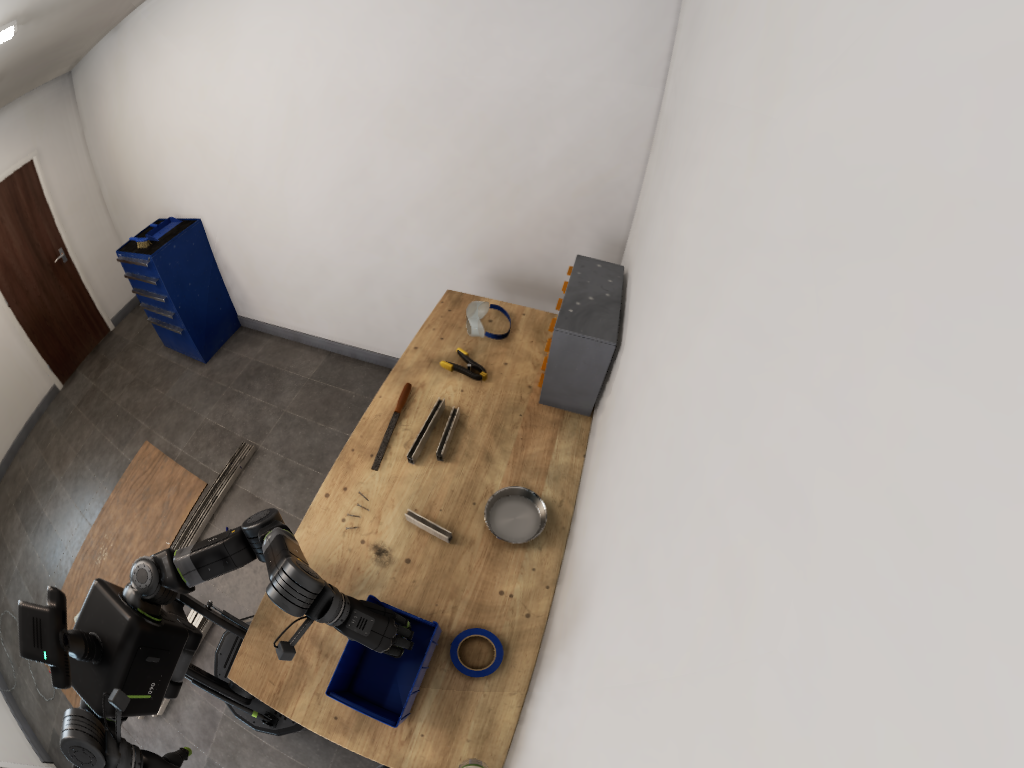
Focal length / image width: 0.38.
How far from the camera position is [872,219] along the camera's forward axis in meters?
0.109

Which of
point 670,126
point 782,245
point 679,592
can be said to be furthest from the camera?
point 670,126

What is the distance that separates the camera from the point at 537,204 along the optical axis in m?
1.430

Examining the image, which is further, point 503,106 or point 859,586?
point 503,106

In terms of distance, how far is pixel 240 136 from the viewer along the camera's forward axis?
1.417 m

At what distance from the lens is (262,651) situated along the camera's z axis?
0.624 meters

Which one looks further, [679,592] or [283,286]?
[283,286]

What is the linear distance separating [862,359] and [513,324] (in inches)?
52.09

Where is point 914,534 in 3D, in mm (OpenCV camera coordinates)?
(121, 45, 67)

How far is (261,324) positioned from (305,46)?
2025 millimetres

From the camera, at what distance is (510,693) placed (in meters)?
0.650

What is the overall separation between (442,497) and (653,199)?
36.58 inches

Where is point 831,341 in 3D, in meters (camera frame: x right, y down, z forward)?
(0.147, -0.020, 0.138)

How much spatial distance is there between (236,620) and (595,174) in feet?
6.951

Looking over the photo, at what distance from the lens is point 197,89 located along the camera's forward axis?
1.202 m

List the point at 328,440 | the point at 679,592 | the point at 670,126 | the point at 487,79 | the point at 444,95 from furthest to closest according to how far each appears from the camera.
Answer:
the point at 328,440
the point at 444,95
the point at 487,79
the point at 670,126
the point at 679,592

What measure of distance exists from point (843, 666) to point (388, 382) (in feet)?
4.019

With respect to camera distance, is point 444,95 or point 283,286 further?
point 283,286

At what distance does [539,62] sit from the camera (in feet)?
3.331

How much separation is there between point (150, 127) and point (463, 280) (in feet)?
8.217

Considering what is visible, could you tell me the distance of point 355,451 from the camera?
1015 mm

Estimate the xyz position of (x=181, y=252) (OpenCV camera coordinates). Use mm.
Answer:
(-2167, -862, 1828)

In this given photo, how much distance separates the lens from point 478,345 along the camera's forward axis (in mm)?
1327
